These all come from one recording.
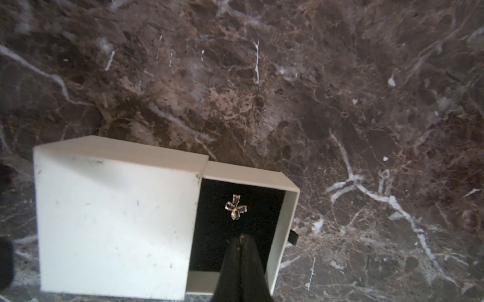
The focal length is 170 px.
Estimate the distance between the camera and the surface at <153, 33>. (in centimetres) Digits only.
10.6
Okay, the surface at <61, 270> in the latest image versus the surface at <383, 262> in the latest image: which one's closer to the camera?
surface at <61, 270> in the latest image
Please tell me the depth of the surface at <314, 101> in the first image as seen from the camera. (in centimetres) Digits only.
12.5
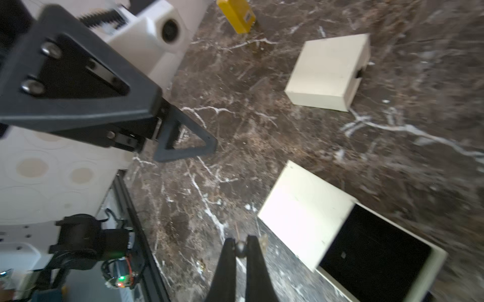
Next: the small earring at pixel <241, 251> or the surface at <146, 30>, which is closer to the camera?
small earring at pixel <241, 251>
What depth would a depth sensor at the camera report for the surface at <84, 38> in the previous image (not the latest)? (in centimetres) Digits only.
10.2
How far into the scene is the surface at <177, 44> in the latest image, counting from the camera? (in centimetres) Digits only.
17.9
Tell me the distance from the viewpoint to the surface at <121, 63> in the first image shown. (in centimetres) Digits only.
10.7
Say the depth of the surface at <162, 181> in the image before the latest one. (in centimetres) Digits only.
8.8
